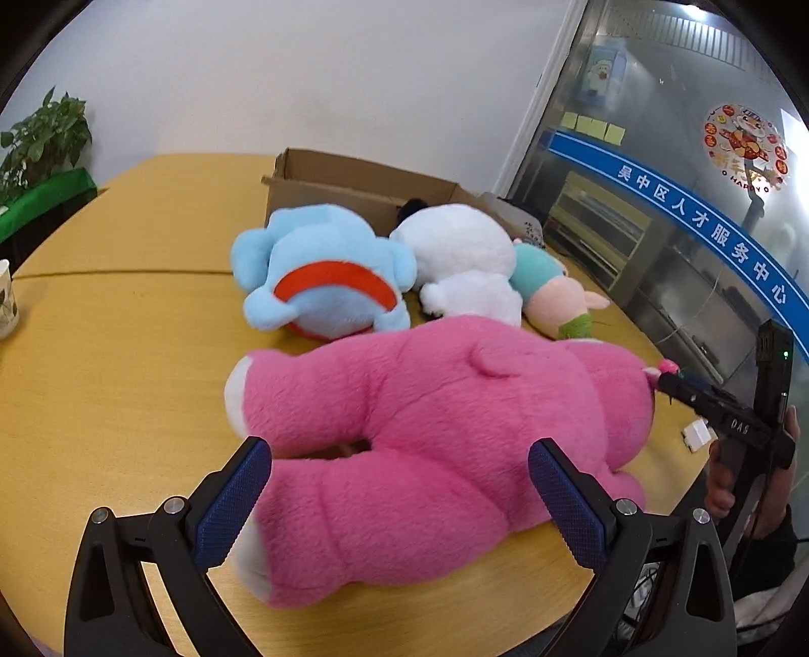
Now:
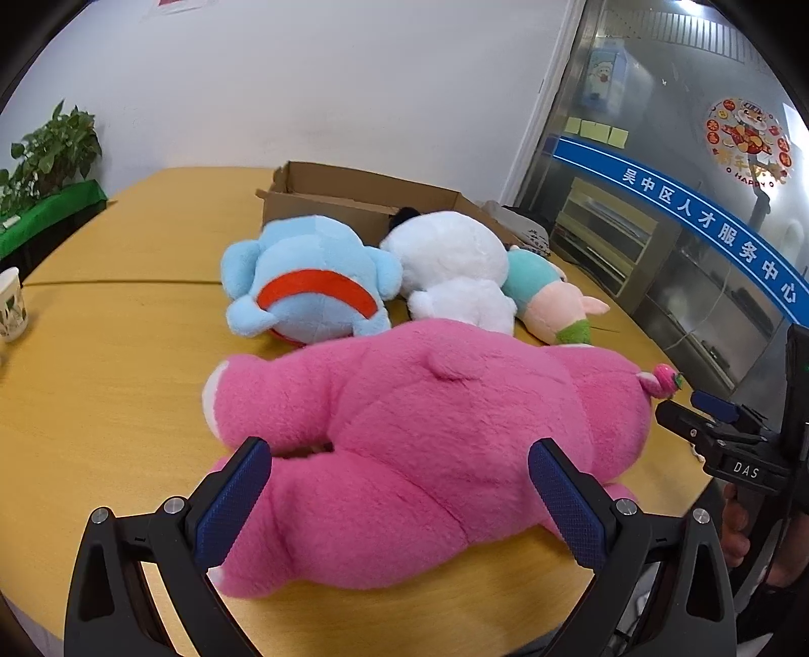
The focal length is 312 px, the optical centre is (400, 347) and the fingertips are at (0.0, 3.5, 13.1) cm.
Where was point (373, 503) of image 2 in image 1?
[429, 500]
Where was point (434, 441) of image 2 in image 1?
[487, 437]
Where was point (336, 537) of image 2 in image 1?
[395, 537]
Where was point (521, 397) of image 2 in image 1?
[558, 392]
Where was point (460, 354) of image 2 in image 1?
[504, 351]
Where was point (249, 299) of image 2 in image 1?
[266, 291]
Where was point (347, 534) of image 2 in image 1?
[405, 533]
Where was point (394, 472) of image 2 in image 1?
[446, 468]
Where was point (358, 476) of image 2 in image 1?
[410, 474]
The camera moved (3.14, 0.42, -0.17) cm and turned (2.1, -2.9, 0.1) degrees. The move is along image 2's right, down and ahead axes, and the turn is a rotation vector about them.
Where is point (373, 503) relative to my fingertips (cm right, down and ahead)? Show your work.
Same point in image 1: (429, 500)
Lens distortion: small
Without the rotation = (429, 500) rotated by (-2.1, 2.9, -0.1) degrees = (446, 515)
Disparity in x = 446 - 373 = 73 px
Pixels from centre = 446 - 400 = 46 px
Depth = (focal length · move right - pixels from centre · move ahead) / disparity = (312 · 3.14 - 46 · (-0.17)) / 73 = (979.68 - (-7.82)) / 73 = 987.5 / 73 = 13.5 cm
Right of the camera ≈ -1.3 cm
Down from the camera ≈ 7.4 cm
From the fingertips = (right, down, depth) - fingertips = (-1.3, 7.4, 13.5) - (0.0, 3.5, 13.1) = (-1.3, 3.9, 0.4) cm
Between the fingers? no
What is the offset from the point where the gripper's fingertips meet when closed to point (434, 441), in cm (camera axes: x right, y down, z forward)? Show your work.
Same point in image 1: (487, 437)
Lens distortion: small
Without the rotation = (487, 437) rotated by (-2.1, 2.9, -0.1) degrees = (506, 451)
Disparity in x = 506 - 434 = 72 px
Pixels from centre = 506 - 400 = 106 px
Depth = (focal length · move right - pixels from centre · move ahead) / disparity = (312 · 3.14 - 106 · (-0.17)) / 72 = (979.68 - (-18.02)) / 72 = 997.7 / 72 = 13.9 cm
Right of the camera ≈ 1.5 cm
Down from the camera ≈ 4.4 cm
From the fingertips = (right, down, depth) - fingertips = (1.5, 4.4, 13.9) - (0.0, 3.5, 13.1) = (1.5, 0.9, 0.8) cm
Between the fingers? maybe
